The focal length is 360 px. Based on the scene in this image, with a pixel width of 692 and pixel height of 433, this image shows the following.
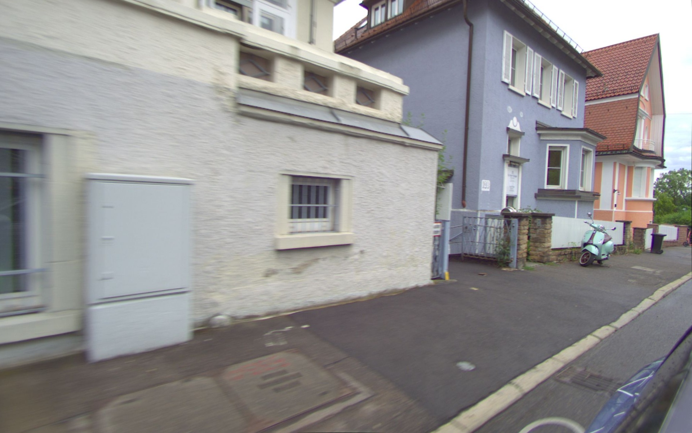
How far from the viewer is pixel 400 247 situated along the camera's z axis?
555 cm

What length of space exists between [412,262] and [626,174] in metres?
22.6

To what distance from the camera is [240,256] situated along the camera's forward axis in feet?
12.7

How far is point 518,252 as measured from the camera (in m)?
8.50

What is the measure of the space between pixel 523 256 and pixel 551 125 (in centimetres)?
709

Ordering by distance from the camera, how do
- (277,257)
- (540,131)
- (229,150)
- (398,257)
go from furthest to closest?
(540,131), (398,257), (277,257), (229,150)

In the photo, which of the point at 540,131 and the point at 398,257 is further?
the point at 540,131

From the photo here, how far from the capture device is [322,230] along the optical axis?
15.3 feet

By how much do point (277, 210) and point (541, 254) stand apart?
8240mm

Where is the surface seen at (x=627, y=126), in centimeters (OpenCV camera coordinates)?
(1618, -465, 2024)

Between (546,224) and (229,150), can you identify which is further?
(546,224)

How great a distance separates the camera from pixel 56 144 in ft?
9.32

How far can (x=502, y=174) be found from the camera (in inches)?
460

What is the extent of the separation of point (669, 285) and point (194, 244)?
9844 mm

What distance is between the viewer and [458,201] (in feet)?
37.6

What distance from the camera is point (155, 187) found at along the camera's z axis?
118 inches

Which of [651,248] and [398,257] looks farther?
[651,248]

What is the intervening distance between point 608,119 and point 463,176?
15.8m

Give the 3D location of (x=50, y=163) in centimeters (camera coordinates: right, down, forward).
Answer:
(-231, -38, 284)

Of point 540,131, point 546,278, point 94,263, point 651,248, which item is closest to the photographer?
point 94,263

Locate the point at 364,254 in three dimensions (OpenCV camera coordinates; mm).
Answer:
(329, 574, 5064)

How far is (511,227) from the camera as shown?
28.1 ft

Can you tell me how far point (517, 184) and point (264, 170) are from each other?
35.5 feet
